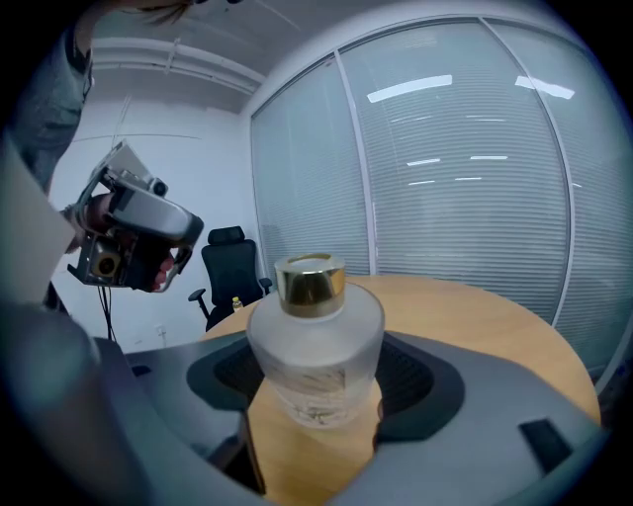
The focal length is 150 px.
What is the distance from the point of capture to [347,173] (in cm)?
80.5

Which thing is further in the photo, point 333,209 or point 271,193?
point 271,193

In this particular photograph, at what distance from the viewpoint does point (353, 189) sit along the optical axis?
807 millimetres

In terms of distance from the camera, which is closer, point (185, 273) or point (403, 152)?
point (403, 152)

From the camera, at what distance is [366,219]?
2.626 ft

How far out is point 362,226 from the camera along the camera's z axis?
825 millimetres

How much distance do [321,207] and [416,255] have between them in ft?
2.083

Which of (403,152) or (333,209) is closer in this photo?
(403,152)

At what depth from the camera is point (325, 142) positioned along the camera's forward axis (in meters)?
0.837

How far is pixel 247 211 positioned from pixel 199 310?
1115mm

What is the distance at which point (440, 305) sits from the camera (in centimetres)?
38.6

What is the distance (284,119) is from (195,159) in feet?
3.125

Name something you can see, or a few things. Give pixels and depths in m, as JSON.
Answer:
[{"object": "small container", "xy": [315, 341], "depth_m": 0.055}, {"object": "black chair", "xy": [226, 260], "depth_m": 1.280}]

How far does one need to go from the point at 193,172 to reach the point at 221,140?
50.2 cm

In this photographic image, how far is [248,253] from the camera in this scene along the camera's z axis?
1.385 m

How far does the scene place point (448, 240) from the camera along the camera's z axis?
57.0cm

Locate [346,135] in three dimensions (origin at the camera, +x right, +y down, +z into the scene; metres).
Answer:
(0.167, -0.717, 0.748)

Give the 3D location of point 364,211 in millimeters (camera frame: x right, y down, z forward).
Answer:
(255, -243, 798)
